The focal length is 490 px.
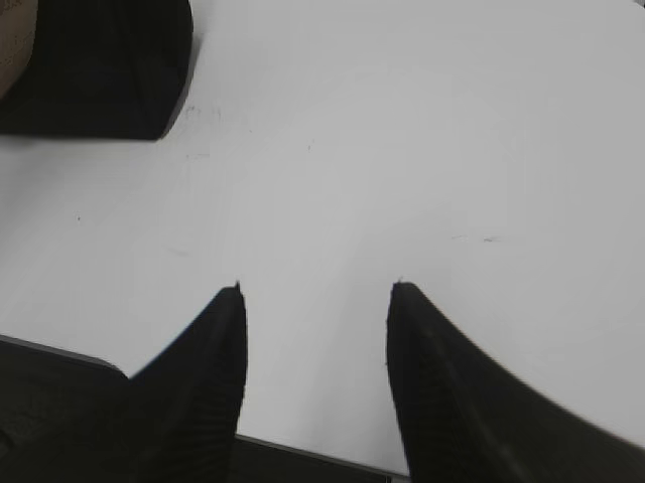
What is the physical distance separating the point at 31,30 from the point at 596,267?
0.450 metres

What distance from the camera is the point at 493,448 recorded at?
0.061 meters

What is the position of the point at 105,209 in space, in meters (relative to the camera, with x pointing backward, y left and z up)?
(-0.396, 0.174, 0.011)

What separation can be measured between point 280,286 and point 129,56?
205 mm

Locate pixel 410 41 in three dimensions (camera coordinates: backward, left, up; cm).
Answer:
(-51.9, -9.0, 19.0)

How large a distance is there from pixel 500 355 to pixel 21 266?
0.347 m

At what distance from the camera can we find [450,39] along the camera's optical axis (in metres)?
0.522

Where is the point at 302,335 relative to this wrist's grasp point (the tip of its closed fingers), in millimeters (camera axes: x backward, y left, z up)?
(-219, 14, -52)

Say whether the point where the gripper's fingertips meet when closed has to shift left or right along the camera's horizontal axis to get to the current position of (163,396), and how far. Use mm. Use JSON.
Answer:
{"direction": "left", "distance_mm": 23}

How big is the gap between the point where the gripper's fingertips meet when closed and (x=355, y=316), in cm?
23.2

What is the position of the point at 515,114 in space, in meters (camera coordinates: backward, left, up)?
(-0.462, -0.177, 0.102)

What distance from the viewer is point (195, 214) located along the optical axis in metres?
0.394

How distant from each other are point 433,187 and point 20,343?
1.066 feet

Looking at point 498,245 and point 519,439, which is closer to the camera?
point 519,439

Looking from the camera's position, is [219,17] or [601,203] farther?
[219,17]

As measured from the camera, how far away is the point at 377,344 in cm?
33.7

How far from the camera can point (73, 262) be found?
369 mm

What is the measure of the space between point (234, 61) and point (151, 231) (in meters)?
0.207

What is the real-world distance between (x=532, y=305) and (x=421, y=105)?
8.32 inches

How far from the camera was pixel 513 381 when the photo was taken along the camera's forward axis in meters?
0.080

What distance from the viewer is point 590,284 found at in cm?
36.6

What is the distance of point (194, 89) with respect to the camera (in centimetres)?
47.4

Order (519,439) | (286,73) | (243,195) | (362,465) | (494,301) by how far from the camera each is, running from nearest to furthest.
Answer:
1. (519,439)
2. (362,465)
3. (494,301)
4. (243,195)
5. (286,73)

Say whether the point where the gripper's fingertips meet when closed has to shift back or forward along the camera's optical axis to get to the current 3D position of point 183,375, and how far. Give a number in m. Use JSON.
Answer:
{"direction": "back", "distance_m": 0.041}

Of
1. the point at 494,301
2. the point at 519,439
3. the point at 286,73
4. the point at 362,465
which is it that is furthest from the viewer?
the point at 286,73

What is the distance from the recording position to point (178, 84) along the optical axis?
45.4 cm

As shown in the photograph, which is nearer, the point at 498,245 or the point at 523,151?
the point at 498,245
